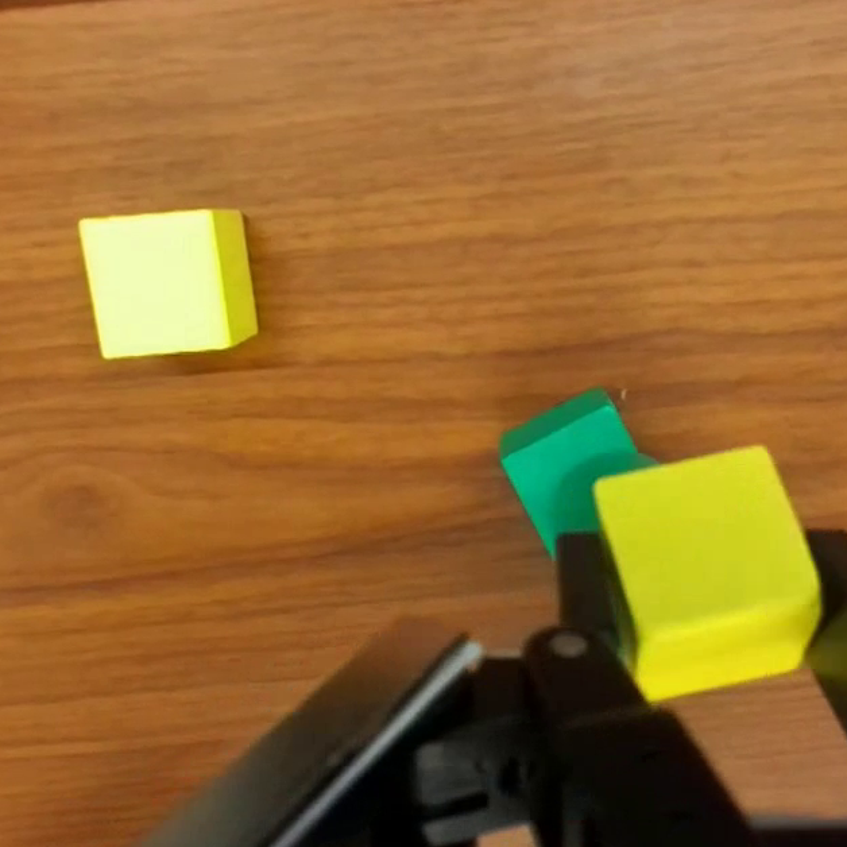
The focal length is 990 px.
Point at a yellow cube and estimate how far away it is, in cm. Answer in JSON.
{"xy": [165, 258], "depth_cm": 21.4}
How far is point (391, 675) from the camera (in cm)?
11.6
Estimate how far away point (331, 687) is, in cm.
11.5
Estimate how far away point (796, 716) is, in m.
0.282
